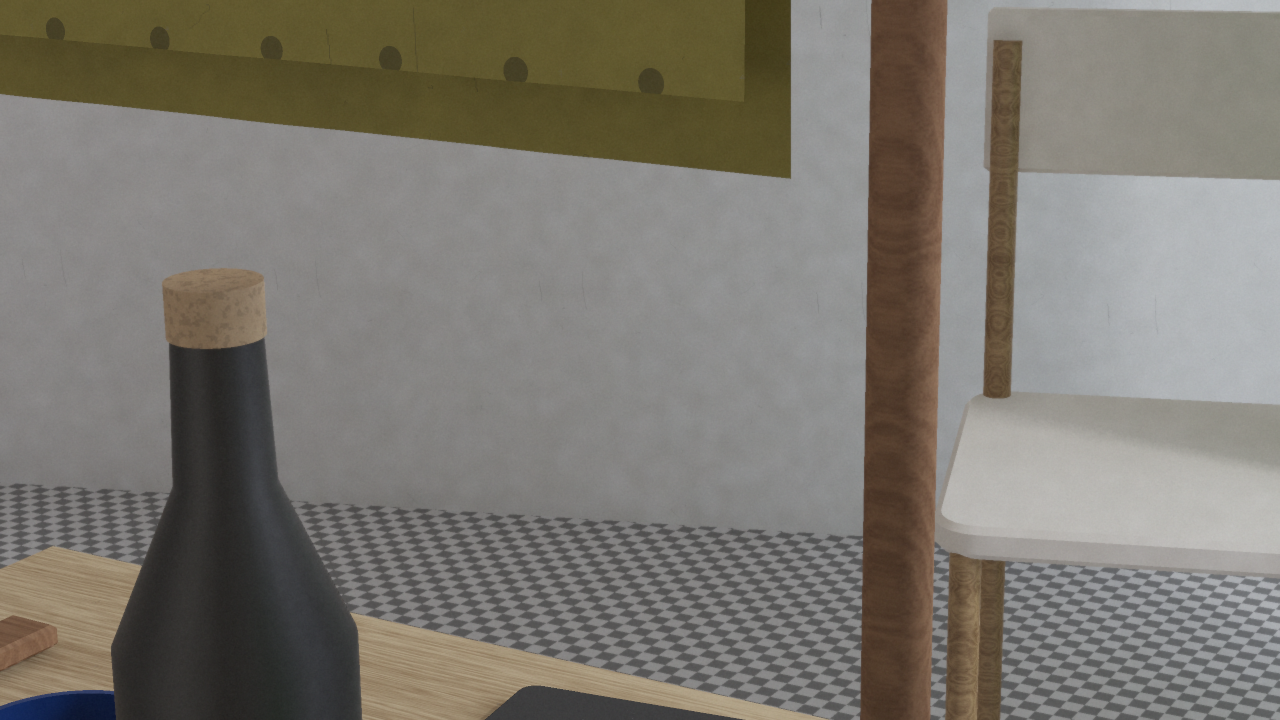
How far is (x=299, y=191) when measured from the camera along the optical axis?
3408 millimetres

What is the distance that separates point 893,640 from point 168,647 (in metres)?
0.268

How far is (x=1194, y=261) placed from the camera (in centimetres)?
317.1

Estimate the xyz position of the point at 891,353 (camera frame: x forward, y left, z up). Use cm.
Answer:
(82.5, -8.6, 0.2)

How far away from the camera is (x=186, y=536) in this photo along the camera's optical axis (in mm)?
721

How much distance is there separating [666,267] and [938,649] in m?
0.682

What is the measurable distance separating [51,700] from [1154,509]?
4.477 ft

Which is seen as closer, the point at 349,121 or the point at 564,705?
the point at 349,121

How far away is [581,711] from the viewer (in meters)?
1.122

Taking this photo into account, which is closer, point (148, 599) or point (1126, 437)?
point (148, 599)

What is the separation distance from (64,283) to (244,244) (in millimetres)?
291

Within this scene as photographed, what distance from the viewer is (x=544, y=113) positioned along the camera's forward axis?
2.986 ft

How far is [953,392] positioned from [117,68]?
2.367 m

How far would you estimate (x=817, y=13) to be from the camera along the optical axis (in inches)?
125.42

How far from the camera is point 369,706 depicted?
115.0cm

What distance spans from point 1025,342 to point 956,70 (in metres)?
0.380

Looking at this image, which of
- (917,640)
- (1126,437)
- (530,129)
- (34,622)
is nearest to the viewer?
(917,640)

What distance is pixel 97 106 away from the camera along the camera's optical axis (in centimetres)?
343.7

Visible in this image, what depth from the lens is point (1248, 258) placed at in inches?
124.23

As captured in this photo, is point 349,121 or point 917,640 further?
point 349,121

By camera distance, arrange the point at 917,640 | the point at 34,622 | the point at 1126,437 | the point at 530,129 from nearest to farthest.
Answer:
1. the point at 917,640
2. the point at 530,129
3. the point at 34,622
4. the point at 1126,437

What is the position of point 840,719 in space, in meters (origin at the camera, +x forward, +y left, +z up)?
(2.788, -0.232, -0.416)

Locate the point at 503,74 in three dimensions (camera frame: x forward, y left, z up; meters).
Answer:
(0.873, 0.049, 0.103)
